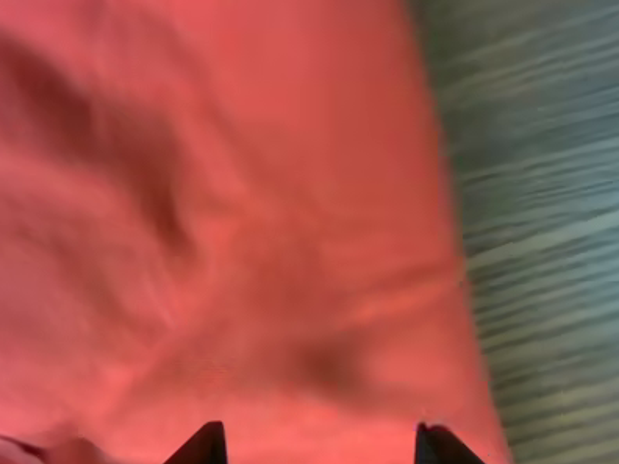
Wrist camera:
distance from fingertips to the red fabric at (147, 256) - 7.7 cm.
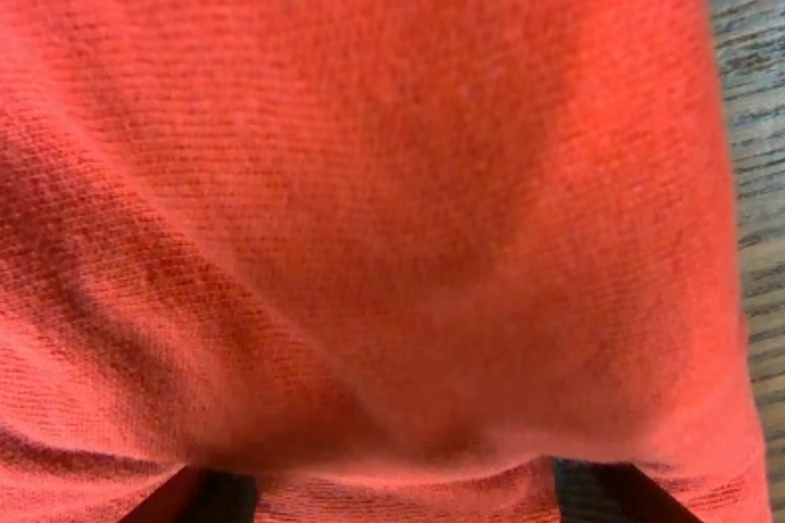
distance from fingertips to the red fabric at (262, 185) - 5.1 cm.
